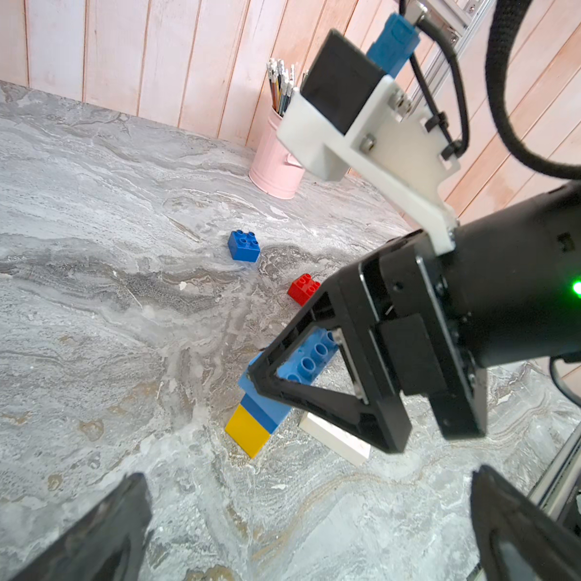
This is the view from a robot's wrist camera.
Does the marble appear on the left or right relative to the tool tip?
left
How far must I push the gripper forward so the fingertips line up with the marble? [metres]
0.162 metres
